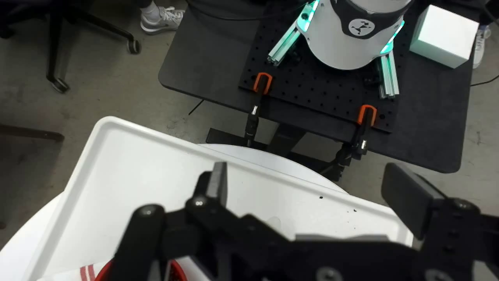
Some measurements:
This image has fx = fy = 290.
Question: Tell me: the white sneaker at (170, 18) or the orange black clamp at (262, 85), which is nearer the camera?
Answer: The orange black clamp.

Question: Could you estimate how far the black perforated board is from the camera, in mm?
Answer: 574 mm.

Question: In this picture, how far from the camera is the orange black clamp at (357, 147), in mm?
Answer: 531 mm.

